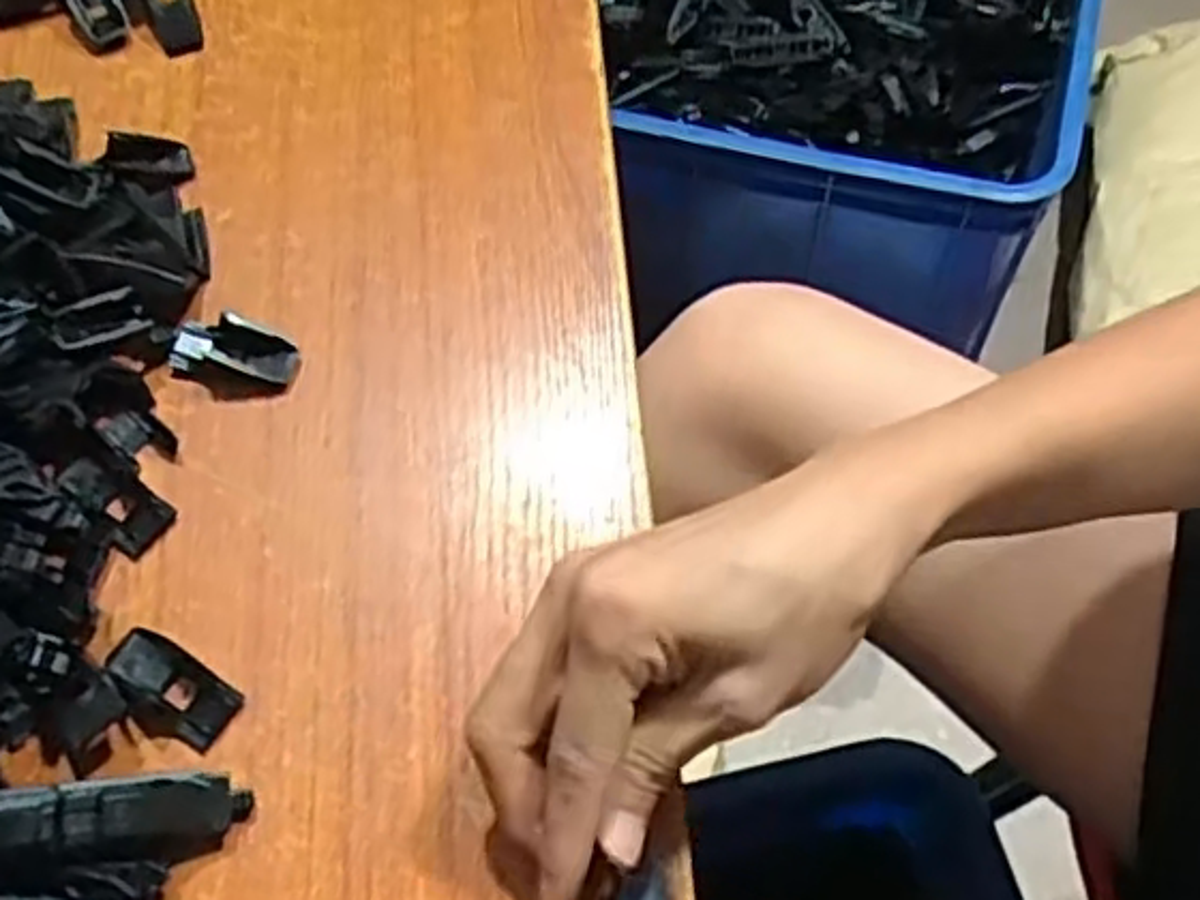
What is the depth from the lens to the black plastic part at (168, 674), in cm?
35.1
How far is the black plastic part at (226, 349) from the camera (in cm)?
40.3
